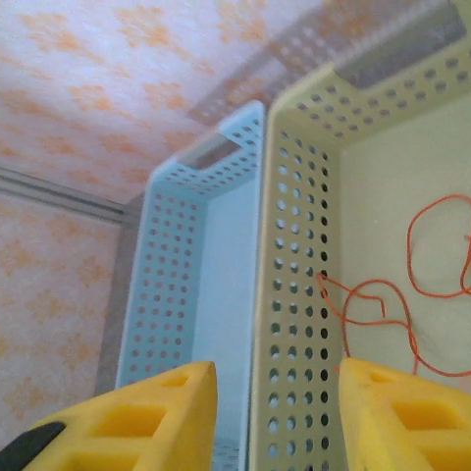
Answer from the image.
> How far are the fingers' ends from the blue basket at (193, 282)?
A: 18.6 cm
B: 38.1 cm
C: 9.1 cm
B
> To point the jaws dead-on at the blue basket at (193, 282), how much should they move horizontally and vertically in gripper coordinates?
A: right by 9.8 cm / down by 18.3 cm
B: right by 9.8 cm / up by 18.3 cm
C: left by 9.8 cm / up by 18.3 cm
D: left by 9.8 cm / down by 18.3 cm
D
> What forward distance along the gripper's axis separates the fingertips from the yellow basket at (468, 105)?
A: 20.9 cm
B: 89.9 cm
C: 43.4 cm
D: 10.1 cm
A
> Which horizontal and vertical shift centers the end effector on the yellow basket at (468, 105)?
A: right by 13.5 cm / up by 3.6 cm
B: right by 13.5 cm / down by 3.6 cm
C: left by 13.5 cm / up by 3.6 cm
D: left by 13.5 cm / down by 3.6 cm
A
